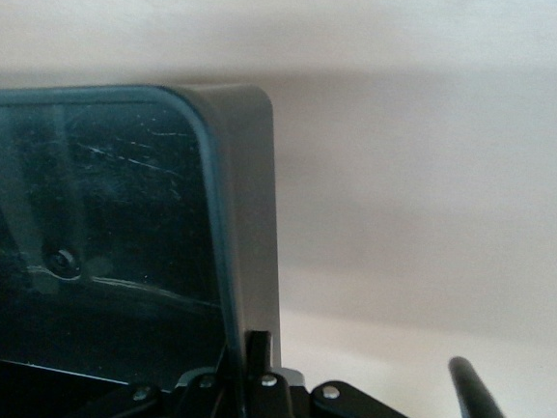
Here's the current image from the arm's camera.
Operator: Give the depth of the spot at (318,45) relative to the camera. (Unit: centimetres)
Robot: Approximately 30.4 cm.
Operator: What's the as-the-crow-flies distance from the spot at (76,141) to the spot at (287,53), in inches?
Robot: Approximately 7.2 in.
